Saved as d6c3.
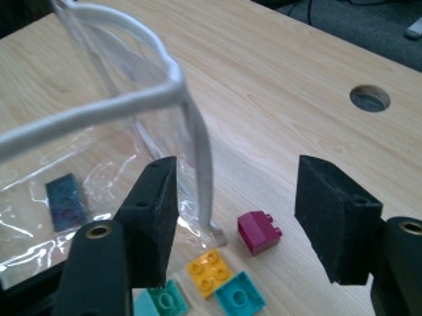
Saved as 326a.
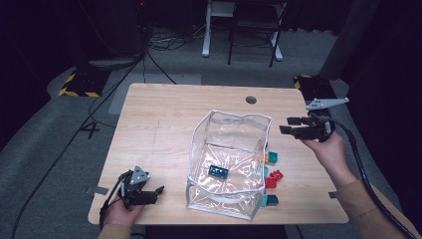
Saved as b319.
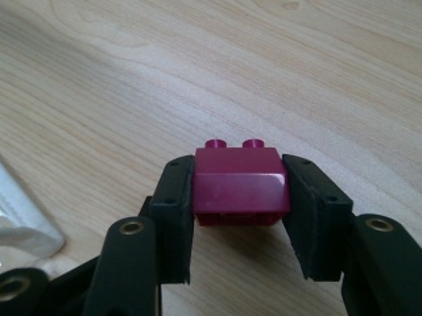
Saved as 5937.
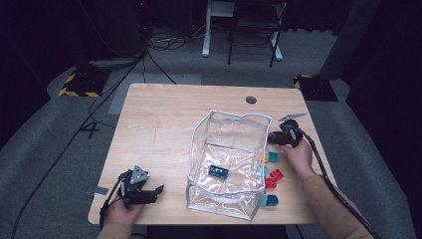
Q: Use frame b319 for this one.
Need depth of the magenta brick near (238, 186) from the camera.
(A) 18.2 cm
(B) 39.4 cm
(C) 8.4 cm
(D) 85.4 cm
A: C
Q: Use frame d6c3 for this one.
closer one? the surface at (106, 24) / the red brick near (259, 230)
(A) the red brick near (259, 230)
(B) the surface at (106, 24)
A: B
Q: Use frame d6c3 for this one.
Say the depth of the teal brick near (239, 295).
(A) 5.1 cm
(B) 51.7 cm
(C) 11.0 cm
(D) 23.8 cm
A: D
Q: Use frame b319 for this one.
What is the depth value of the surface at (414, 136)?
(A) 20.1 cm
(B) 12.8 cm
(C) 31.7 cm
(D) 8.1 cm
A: B
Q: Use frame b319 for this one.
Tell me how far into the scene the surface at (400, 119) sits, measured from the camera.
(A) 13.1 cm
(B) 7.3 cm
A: A
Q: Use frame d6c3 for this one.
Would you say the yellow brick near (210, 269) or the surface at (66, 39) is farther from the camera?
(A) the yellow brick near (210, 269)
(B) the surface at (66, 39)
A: B
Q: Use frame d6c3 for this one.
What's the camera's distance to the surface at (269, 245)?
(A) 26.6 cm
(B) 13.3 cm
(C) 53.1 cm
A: A
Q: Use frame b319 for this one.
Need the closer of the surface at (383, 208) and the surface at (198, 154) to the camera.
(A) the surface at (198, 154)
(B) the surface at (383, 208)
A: A
